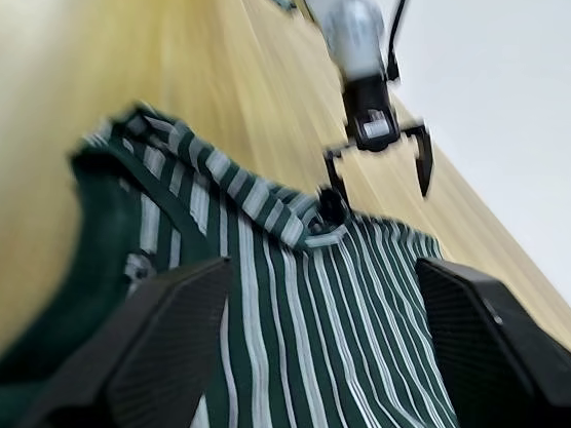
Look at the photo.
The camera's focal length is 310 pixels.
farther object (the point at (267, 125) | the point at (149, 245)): The point at (267, 125)
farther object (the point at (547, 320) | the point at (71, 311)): The point at (547, 320)
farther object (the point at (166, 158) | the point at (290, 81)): The point at (290, 81)
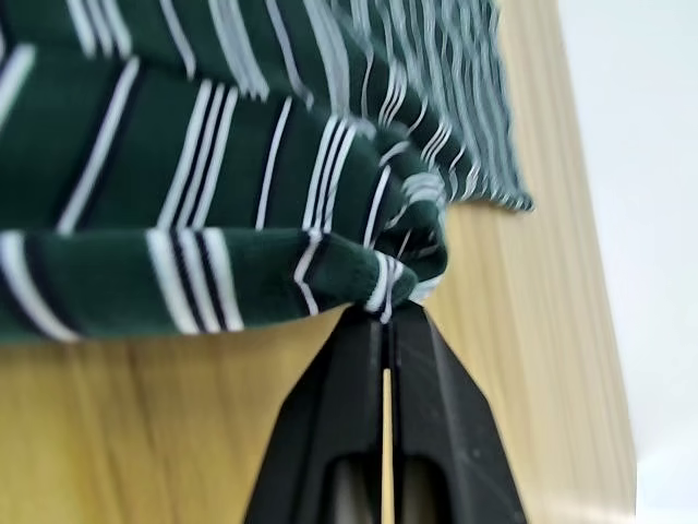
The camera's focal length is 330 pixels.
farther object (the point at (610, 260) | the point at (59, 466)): The point at (610, 260)
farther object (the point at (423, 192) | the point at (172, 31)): The point at (423, 192)
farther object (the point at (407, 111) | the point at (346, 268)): The point at (407, 111)
